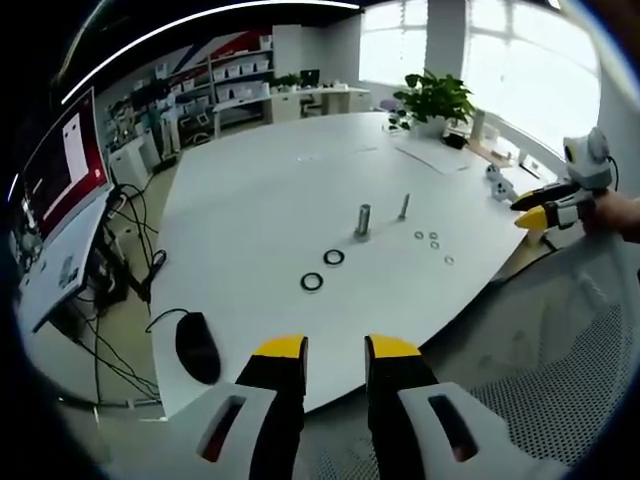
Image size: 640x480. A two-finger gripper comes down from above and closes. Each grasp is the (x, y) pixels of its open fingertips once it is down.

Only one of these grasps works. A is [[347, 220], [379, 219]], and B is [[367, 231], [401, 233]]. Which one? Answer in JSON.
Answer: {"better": "A", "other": "misses"}

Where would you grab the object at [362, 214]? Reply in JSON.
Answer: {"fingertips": [[353, 221], [374, 220]]}

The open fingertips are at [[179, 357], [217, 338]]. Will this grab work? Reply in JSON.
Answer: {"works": true}

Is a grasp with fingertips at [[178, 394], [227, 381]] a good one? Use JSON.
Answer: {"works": false, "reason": "slips"}

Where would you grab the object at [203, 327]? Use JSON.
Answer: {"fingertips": [[176, 356], [222, 338]]}

